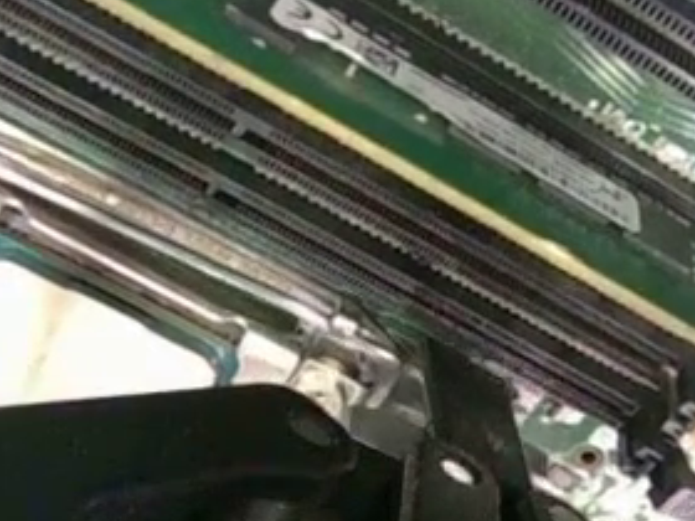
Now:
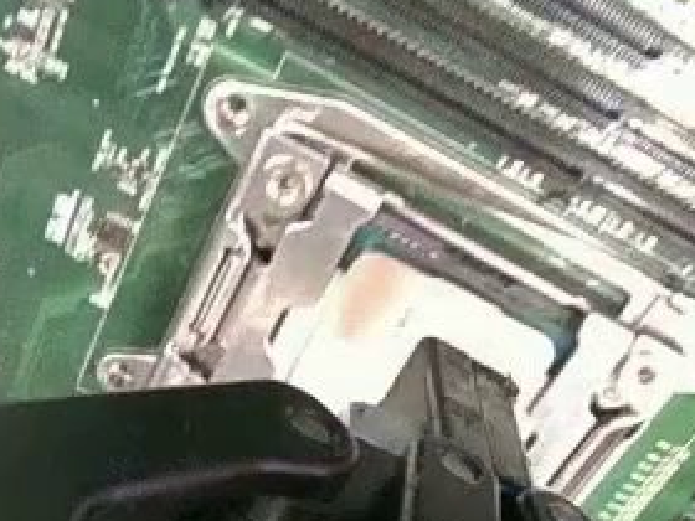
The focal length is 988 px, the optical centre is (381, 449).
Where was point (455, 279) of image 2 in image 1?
[99, 289]
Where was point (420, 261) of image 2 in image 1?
[59, 270]
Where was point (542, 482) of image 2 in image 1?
hidden
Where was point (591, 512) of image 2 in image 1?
out of view
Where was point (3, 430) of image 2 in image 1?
on the gripper
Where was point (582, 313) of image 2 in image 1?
[241, 333]
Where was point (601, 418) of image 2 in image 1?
hidden
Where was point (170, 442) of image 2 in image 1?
on the gripper
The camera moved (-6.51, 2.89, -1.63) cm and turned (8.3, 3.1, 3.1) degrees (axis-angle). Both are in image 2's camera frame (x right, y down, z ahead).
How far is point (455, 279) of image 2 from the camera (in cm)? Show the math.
Same point in image 1: (99, 289)
Lens distortion: small
With the camera's turn undone = (99, 289) rotated by (-8.3, -3.1, -3.1) degrees = (39, 449)
Disparity in x = 39 - 455 = -416 px
Pixels from centre = 39 - 381 = -342 px
Depth = (focal length * move right - pixels from centre * move ahead) / disparity = (988 * (-6.51) - (-342) * (-1.63)) / (-416) = (-6431.88 - 557.46) / (-416) = -6989.34 / (-416) = 16.8 cm
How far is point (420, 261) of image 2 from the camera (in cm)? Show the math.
Same point in image 1: (59, 270)
Lens distortion: small
With the camera's turn undone = (59, 270) rotated by (-8.3, -3.1, -3.1) degrees = (-2, 432)
Disparity in x = -2 - 420 = -422 px
Pixels from centre = -2 - 381 = -383 px
Depth = (focal length * move right - pixels from centre * move ahead) / disparity = (988 * (-6.51) - (-383) * (-1.63)) / (-422) = (-6431.88 - 624.29) / (-422) = -7056.17 / (-422) = 16.7 cm
